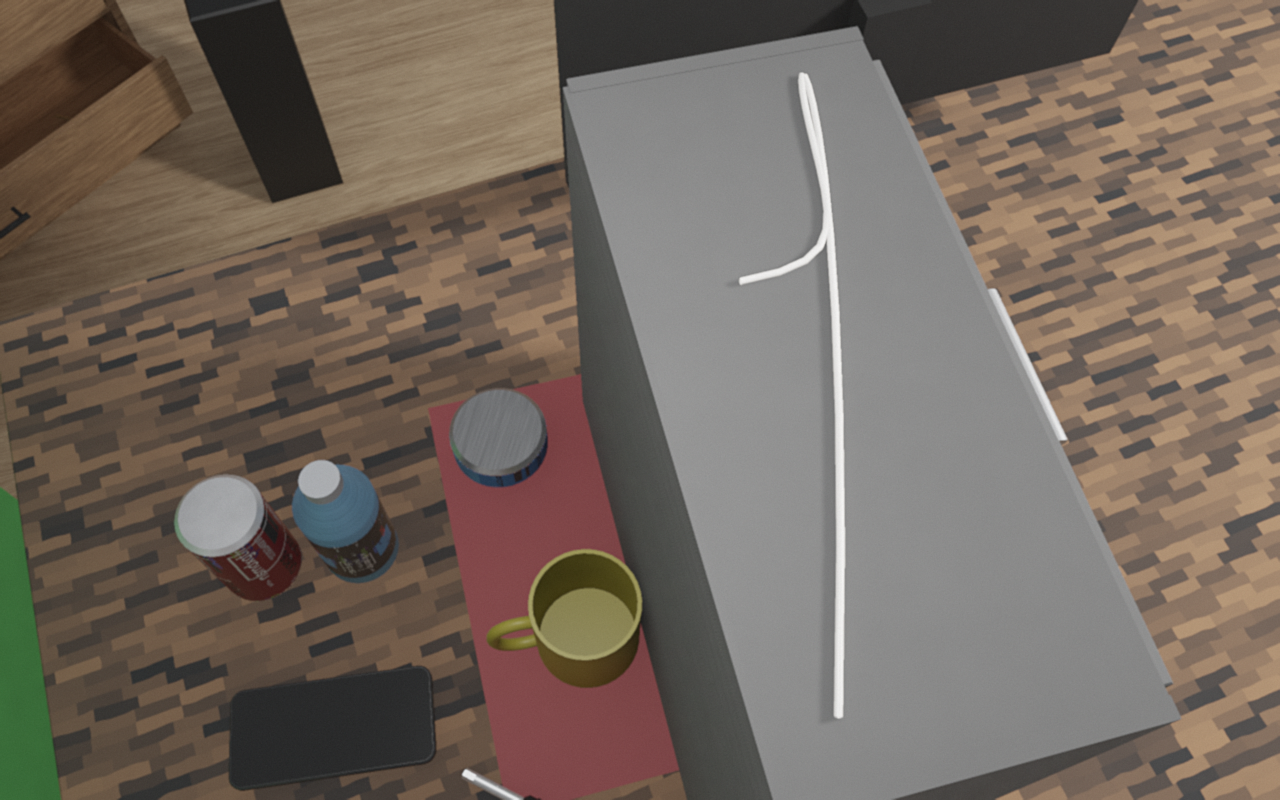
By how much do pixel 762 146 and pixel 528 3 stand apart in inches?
77.60

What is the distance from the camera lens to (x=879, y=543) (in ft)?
1.72

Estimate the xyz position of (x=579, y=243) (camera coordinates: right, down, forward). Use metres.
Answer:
(-0.041, -0.106, 0.746)

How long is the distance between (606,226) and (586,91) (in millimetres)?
98

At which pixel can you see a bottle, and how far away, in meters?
[345, 521], 0.833 meters

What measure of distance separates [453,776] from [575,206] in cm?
45.6

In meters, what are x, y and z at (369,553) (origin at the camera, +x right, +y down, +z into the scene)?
(-0.218, 0.123, 0.886)

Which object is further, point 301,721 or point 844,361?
point 301,721

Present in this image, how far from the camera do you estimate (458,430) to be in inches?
37.74

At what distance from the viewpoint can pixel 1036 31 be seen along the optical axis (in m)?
0.98

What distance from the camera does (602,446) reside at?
911mm

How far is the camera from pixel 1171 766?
2.871 feet

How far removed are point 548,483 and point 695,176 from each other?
0.42 metres

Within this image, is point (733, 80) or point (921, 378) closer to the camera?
point (921, 378)

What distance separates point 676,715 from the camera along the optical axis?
2.605 feet

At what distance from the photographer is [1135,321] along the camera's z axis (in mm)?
1064

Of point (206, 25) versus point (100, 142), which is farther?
point (100, 142)

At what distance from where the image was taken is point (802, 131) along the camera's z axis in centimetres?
63.8
